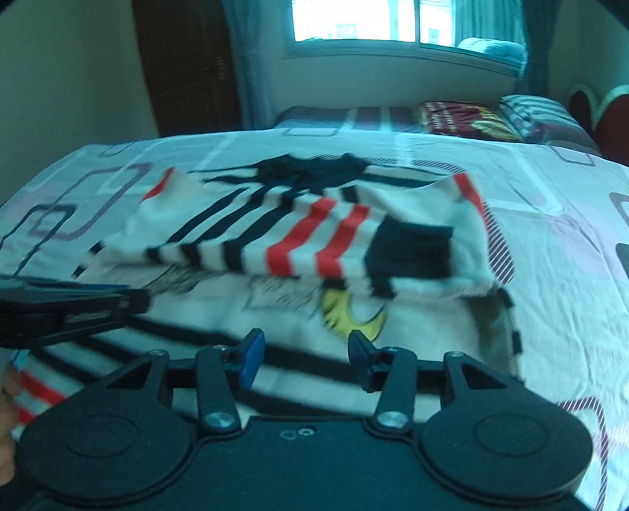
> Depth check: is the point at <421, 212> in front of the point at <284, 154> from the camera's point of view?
yes
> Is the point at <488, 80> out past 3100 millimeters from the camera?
no
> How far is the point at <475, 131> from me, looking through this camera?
1033 millimeters
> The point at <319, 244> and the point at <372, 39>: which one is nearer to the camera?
the point at <319, 244>
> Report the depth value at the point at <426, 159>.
418 millimeters
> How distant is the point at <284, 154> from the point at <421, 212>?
232 millimeters
